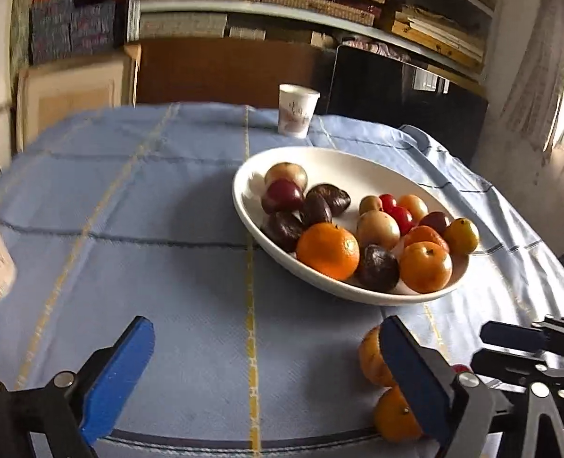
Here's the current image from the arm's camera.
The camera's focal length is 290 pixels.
How long would a straight line from pixel <338, 163> to pixel <402, 106> be in millimeters? Digits only.
1118
How long would a straight line from pixel <120, 319> to pixel <201, 314> be in millimeters? Digits only.
60
How long would a straight line from pixel <219, 396> to pixel <196, 68> be in millimeters? Digits only.
1275
Which is farther away in this picture, pixel <345, 61> or pixel <201, 314>?
pixel <345, 61>
Please report the distance between the lens and pixel <402, 106>. Give it in millimeters. Digits only.
1236
Next: depth of pixel <120, 319> minus depth of pixel <219, 396>. Give it in millimeters. Digits only.
24
Looking at this photo, what's the depth of pixel <196, 68> in millimeters? Digits only.
1086
Please tell me the depth of pixel <338, 163> as seen from the camera. Give it in millimeters. Digits only.
383
